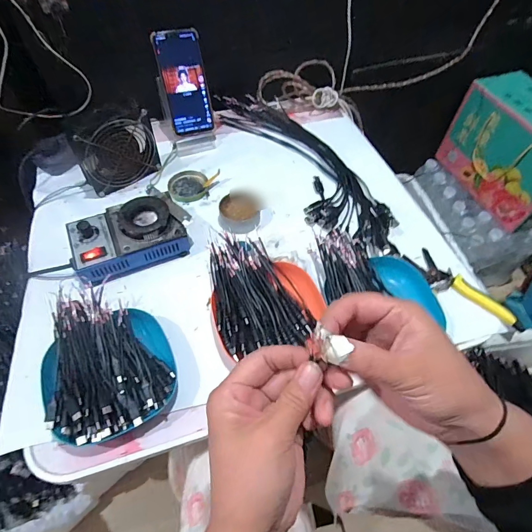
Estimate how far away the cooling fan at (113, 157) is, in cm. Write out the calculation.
Edges: (77, 162), (153, 130)
Real size parallel to the image plane ≈ 13.0 cm
Size in the image = sqrt((153 - 77)^2 + (162 - 130)^2) = 82 px
Focal length ≈ 370 px
Depth = focal length * real size / size in the image = 370 * 13.0 / 82 = 58.7 cm
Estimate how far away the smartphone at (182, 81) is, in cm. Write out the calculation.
Edges: (173, 29), (192, 135)
Real size parallel to the image plane ≈ 19.0 cm
Size in the image = sqrt((192 - 173)^2 + (135 - 29)^2) = 108 px
Depth = focal length * real size / size in the image = 370 * 19.0 / 108 = 65.1 cm
